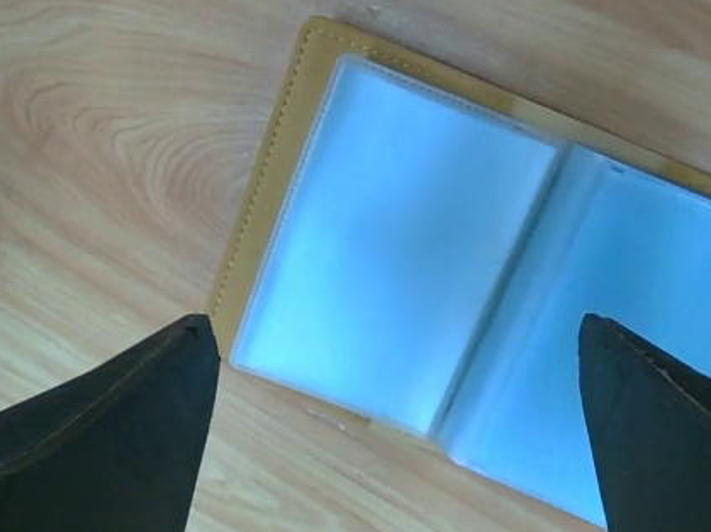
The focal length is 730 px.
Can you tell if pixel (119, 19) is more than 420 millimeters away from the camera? No
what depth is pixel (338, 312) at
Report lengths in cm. 20.9 centimeters
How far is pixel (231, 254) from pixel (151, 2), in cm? 7.6 centimeters
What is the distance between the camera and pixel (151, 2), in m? 0.210 meters
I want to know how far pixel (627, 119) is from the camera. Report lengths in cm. 18.5 centimeters
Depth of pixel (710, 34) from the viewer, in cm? 17.5 centimeters
